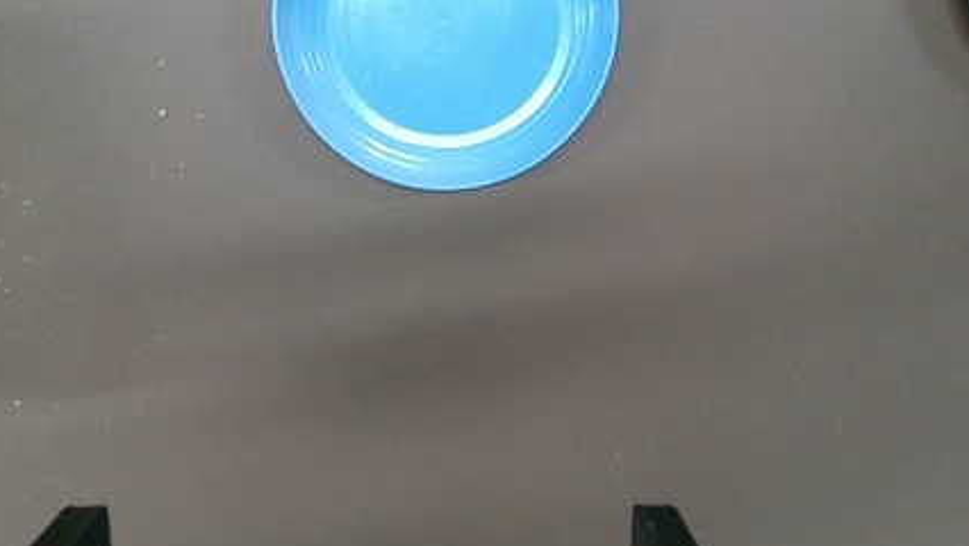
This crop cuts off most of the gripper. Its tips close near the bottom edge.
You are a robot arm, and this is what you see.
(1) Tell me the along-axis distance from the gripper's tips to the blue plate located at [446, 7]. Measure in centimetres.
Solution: Something like 36.7 cm.
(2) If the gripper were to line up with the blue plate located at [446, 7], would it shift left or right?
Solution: I'm going with right.
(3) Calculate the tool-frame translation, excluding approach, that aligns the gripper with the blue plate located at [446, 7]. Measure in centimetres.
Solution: Move the gripper 1.9 cm to the right and 13.7 cm up.
